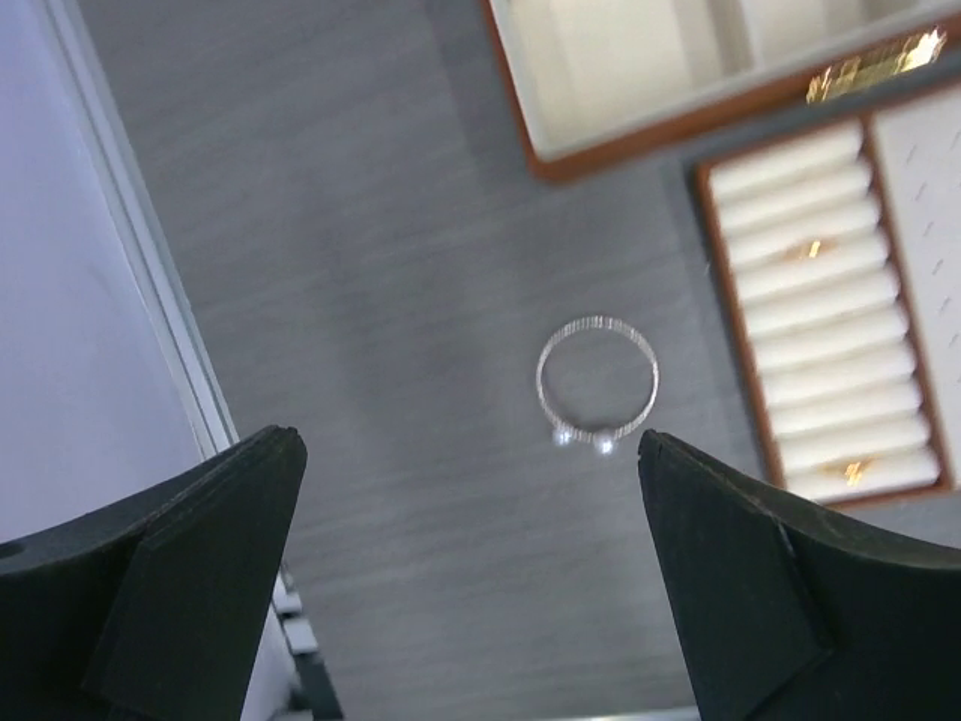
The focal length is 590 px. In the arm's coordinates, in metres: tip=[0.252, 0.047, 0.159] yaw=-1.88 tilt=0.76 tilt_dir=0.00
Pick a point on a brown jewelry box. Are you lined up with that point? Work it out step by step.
Brown jewelry box: pixel (759, 86)
Going straight down, the gripper lands at: (552, 355)
Error right in the picture ≈ 0.076 m
Error up in the picture ≈ 0.102 m
Picture right, in the arm's axes = (cos(yaw), sin(yaw)) = (cos(-1.88), sin(-1.88)) = (-0.304, -0.953)
Picture up, in the arm's axes = (-sin(yaw), cos(yaw)) = (0.953, -0.304)
Move = error right * picture right + error up * picture up = 0.076 * (-0.304, -0.953) + 0.102 * (0.953, -0.304) = (0.074, -0.103) m
New position = tip + move = (0.252, 0.047) + (0.074, -0.103) = (0.326, -0.056) m
Distance to move = sqrt(0.074^2 + (-0.103)^2) = 0.127 m
Lined up (within 0.02 m)? 0.127 >= 0.02, so no
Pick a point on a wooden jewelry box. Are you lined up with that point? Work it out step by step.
Wooden jewelry box: pixel (835, 218)
Going straight down, the gripper lands at: (552, 355)
Error right in the picture ≈ 0.112 m
Error up in the picture ≈ 0.062 m
Picture right, in the arm's axes = (cos(yaw), sin(yaw)) = (cos(-1.88), sin(-1.88)) = (-0.304, -0.953)
Picture up, in the arm's axes = (-sin(yaw), cos(yaw)) = (0.953, -0.304)
Move = error right * picture right + error up * picture up = 0.112 * (-0.304, -0.953) + 0.062 * (0.953, -0.304) = (0.025, -0.126) m
New position = tip + move = (0.252, 0.047) + (0.025, -0.126) = (0.277, -0.079) m
Distance to move = sqrt(0.025^2 + (-0.126)^2) = 0.128 m
Lined up (within 0.02 m)? 0.128 >= 0.02, so no
